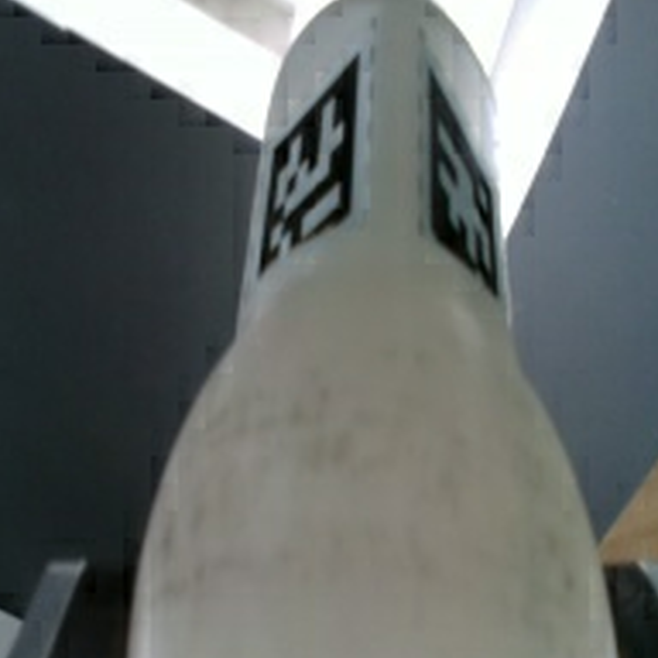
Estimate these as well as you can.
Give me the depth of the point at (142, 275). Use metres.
I'd estimate 0.269 m.
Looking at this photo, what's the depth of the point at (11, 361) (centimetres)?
The camera is 29.3 cm from the point at (11, 361).
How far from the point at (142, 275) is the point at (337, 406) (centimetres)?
It's about 22.5 cm.
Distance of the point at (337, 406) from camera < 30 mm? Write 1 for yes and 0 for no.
0
